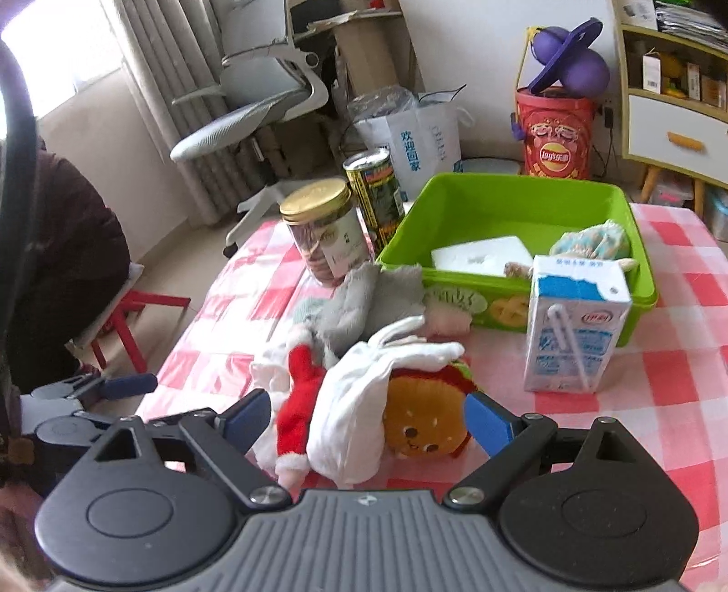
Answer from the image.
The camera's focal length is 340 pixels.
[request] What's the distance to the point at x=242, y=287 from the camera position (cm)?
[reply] ~47.3 centimetres
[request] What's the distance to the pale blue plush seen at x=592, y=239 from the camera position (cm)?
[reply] ~25.7 centimetres
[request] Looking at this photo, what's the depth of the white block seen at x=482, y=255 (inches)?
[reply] ~12.6 inches
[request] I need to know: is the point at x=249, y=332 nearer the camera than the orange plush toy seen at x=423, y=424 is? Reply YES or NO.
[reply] NO
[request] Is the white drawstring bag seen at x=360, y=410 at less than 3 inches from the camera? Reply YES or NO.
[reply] NO
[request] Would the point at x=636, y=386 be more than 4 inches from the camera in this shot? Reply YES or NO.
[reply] YES
